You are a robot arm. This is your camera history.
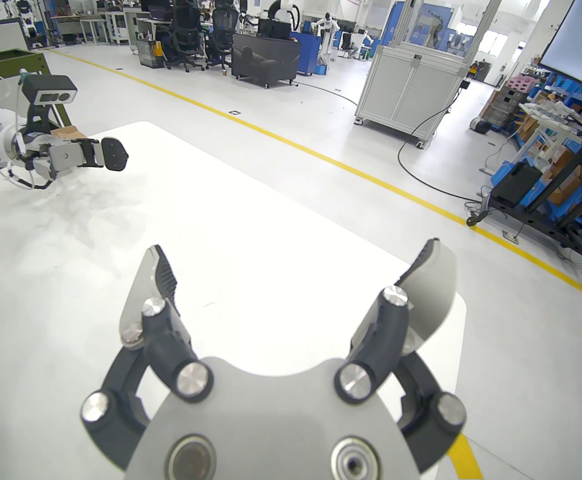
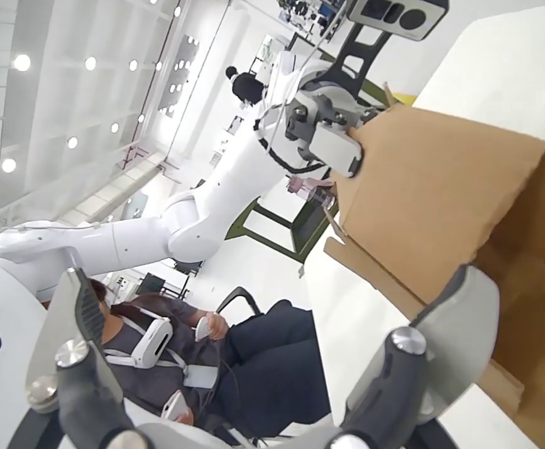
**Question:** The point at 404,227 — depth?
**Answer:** ~15.5 cm

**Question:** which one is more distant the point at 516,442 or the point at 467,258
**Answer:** the point at 516,442

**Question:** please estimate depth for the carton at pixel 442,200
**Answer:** ~13.8 cm

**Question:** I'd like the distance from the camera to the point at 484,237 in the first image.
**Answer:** ~152.5 cm

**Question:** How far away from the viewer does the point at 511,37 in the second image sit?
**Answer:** ~43.9 cm

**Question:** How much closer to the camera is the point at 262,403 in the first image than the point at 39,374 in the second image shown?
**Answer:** 2.1 cm

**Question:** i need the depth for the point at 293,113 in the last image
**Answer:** ~23.9 cm

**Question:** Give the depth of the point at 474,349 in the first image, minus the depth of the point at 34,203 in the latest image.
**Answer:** -398.8 cm

